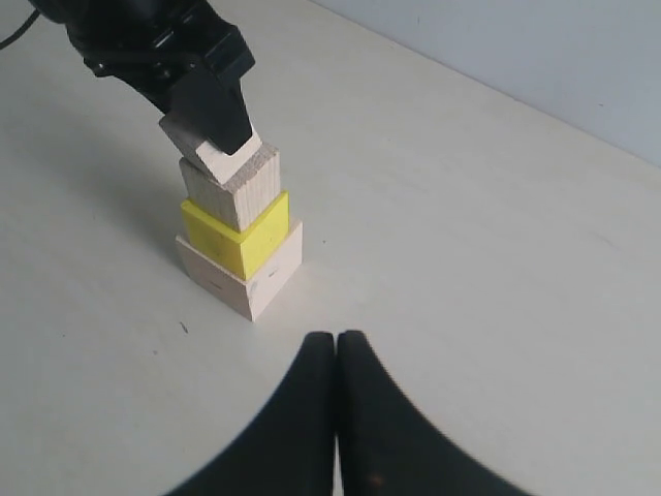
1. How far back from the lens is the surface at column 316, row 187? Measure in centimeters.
58 centimeters.
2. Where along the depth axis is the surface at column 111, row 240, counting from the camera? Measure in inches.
21 inches.
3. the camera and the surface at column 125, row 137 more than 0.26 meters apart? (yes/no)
Yes.
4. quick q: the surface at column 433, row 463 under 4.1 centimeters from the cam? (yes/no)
No.
